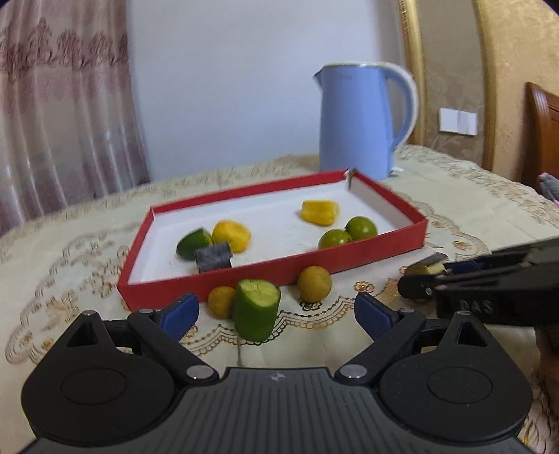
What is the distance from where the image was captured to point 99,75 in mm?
819

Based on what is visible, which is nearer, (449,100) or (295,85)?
(449,100)

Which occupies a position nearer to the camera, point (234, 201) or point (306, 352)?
point (306, 352)

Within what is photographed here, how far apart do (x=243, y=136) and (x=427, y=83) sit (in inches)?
31.83

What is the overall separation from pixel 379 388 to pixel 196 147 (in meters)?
1.26

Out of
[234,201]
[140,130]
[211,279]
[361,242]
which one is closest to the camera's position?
[211,279]

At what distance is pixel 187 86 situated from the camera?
40.10 inches

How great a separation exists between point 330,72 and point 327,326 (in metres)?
0.43

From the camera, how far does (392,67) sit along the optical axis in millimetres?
381

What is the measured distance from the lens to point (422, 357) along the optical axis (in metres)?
0.06

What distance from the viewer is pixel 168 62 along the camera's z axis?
959 millimetres

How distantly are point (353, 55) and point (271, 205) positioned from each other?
33.49 inches

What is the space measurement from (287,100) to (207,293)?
99.8 cm

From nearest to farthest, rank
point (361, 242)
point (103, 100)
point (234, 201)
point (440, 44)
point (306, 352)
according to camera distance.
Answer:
point (306, 352) < point (361, 242) < point (234, 201) < point (440, 44) < point (103, 100)

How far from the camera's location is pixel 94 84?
32.31 inches

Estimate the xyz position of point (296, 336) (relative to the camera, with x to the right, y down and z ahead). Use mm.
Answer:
(14, 79, 186)

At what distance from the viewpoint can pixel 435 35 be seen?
62.0 centimetres

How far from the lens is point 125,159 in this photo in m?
1.13

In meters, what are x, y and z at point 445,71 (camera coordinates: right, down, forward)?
(0.620, -0.595, 0.681)

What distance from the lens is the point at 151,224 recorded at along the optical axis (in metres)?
0.34

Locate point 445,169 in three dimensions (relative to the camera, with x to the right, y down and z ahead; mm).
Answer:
(407, -151, 529)

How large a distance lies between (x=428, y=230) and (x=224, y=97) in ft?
3.40

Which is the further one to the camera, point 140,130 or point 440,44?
point 140,130
